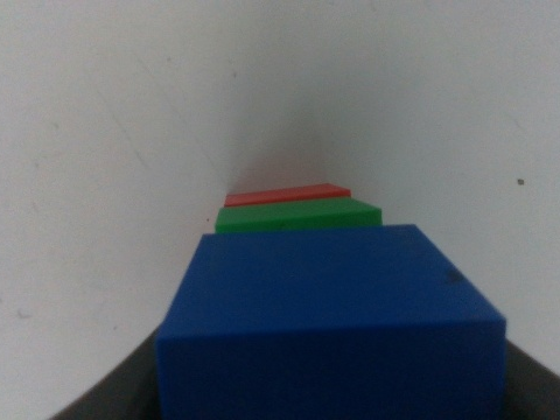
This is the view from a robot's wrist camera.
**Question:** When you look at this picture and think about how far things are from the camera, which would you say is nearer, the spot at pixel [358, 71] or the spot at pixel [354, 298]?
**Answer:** Pretty sure it's the spot at pixel [354, 298].

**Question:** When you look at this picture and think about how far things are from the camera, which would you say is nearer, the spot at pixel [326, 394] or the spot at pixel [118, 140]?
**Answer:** Pretty sure it's the spot at pixel [326, 394].

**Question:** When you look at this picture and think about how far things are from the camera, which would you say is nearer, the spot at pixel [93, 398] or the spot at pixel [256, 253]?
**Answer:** Pretty sure it's the spot at pixel [93, 398].

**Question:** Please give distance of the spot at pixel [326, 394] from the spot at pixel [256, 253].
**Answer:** Roughly 0.055 meters.

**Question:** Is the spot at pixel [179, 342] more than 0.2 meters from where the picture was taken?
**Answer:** nope

